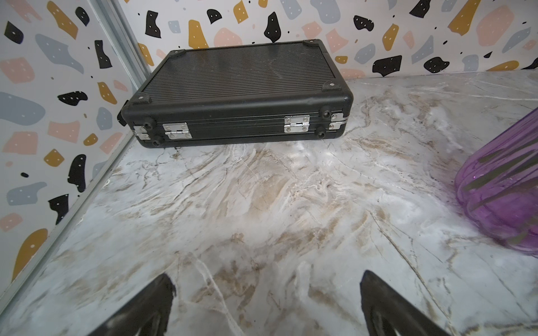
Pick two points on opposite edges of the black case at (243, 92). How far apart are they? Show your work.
Physical size ≈ 30.3 cm
Edge pixels: (130, 99), (348, 87)
Size in the image = √((348 − 130)² + (99 − 87)²) = 218 px
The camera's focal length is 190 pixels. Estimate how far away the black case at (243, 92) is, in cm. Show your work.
Distance = focal length × physical size ÷ size in the image = 190 × 30.3 ÷ 218 = 26.4 cm
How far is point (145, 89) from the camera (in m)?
0.289
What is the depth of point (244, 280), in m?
0.165
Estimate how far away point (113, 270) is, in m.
0.181
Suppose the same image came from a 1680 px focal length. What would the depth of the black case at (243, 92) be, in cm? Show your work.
Distance = focal length × physical size ÷ size in the image = 1680 × 30.3 ÷ 218 = 233.5 cm
